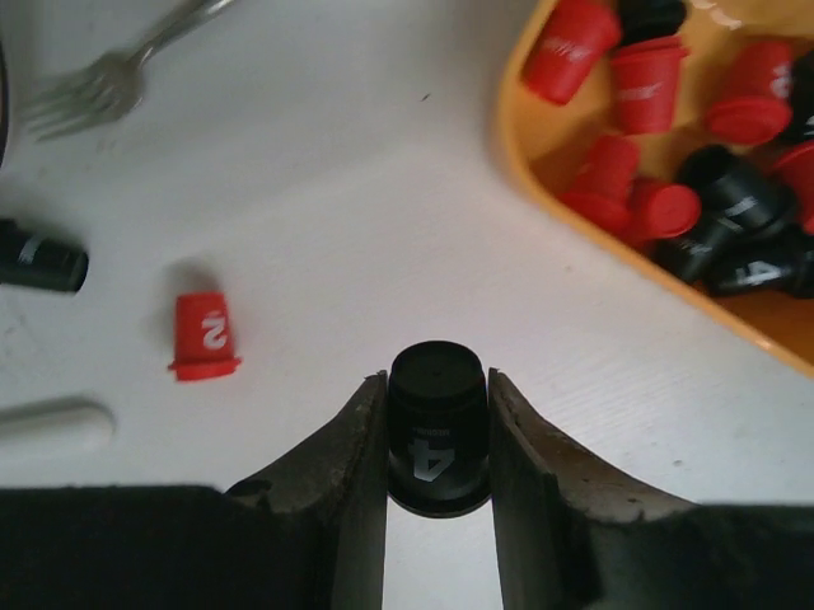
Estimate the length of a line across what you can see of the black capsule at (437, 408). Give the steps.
Actual size ~ 4.7 cm
Opposite edges: (436, 341), (439, 517)
Apparent size = sqrt((439 - 436)**2 + (517 - 341)**2) = 176 px
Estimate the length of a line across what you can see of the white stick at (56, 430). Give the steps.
Actual size ~ 3.0 cm
Opposite edges: (53, 401), (60, 454)
Apparent size = sqrt((60 - 53)**2 + (454 - 401)**2) = 53 px
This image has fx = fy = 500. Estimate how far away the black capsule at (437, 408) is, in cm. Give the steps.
Distance from the camera = focal length * actual size / apparent size = 500 * 4.7 / 176 = 13.4 cm
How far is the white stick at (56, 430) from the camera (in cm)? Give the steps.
Distance from the camera = focal length * actual size / apparent size = 500 * 3.0 / 53 = 28.3 cm
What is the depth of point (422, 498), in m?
0.131
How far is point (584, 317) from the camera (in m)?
0.290
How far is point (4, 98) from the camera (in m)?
0.232
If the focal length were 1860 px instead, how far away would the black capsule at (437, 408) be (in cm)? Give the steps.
Distance from the camera = focal length * actual size / apparent size = 1860 * 4.7 / 176 = 49.7 cm
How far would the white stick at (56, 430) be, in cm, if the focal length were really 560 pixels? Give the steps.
Distance from the camera = focal length * actual size / apparent size = 560 * 3.0 / 53 = 31.7 cm
